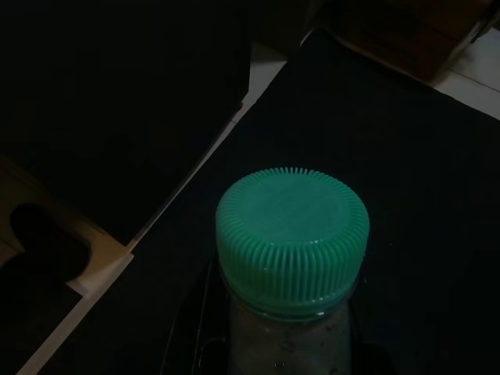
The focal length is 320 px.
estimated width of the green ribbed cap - 3.1 cm.
